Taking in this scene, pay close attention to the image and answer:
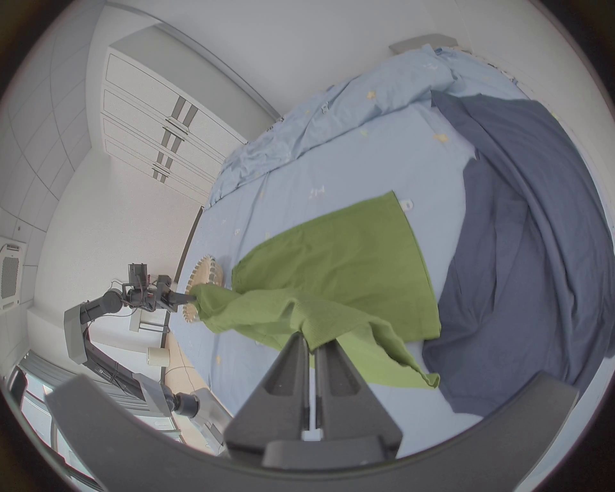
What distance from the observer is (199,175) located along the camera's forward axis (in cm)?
157.5

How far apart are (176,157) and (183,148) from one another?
0.197m

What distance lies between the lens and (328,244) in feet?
1.135

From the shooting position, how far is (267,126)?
131.8 centimetres

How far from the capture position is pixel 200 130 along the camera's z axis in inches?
40.77

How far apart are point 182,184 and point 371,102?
2.302 m

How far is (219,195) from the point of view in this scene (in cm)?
101.0

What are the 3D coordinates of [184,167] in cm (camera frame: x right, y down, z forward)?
(-133.3, -86.7, 145.3)

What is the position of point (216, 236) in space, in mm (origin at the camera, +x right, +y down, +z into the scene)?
(-483, -54, 814)

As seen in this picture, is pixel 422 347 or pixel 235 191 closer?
pixel 422 347

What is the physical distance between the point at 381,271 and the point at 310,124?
0.569 m

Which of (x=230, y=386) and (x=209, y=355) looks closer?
(x=230, y=386)

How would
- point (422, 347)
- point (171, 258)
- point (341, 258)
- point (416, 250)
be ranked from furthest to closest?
point (171, 258)
point (341, 258)
point (416, 250)
point (422, 347)

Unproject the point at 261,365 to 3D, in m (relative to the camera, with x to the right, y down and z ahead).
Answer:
(-0.110, 0.286, 0.340)

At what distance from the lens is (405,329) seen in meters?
0.204

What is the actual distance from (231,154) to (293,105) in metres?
0.746

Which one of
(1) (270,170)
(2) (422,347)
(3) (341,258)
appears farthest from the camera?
(1) (270,170)

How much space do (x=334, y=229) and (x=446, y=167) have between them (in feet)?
0.877

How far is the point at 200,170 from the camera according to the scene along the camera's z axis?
4.938 ft

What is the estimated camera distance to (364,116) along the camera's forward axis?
1.361 ft

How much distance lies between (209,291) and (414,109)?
28.58 inches

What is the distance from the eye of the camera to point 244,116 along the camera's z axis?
1.121 metres

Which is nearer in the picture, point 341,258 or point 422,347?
point 422,347
